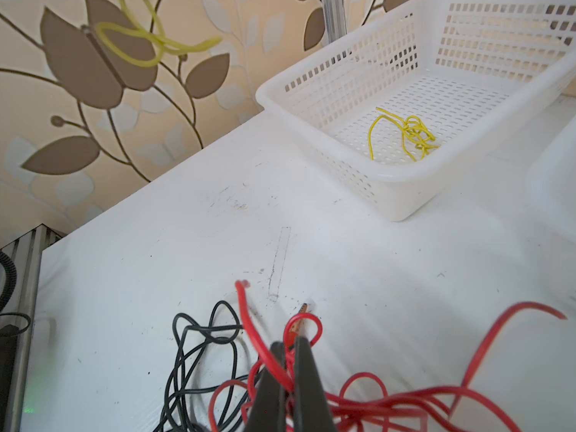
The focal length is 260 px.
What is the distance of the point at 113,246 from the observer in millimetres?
392

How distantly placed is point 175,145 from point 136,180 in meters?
0.107

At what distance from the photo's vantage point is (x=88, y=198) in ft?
1.652

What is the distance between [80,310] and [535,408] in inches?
17.75

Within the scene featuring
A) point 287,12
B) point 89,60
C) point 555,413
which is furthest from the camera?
point 287,12

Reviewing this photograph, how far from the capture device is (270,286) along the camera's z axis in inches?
10.88

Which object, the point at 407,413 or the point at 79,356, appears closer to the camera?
the point at 407,413

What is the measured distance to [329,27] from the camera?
0.601 metres

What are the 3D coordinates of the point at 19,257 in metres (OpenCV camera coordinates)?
(-0.447, 0.065, 0.432)

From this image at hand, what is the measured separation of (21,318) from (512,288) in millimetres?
545

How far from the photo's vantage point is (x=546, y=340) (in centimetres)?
18.7

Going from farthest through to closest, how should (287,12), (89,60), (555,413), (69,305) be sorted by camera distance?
(287,12) > (89,60) > (69,305) > (555,413)

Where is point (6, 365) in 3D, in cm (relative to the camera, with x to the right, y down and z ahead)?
(-31.5, 15.6, 29.4)

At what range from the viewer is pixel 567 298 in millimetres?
188

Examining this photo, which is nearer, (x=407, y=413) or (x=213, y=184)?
(x=407, y=413)

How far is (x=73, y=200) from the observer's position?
49.0cm

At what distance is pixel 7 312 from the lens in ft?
1.137

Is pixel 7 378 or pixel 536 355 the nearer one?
pixel 536 355

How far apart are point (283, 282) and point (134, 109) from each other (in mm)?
426

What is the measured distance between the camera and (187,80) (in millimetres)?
498

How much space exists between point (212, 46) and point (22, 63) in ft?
0.948

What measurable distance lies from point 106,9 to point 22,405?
0.494m

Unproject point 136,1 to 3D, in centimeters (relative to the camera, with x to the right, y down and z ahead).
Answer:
(-24.3, -32.2, 40.2)
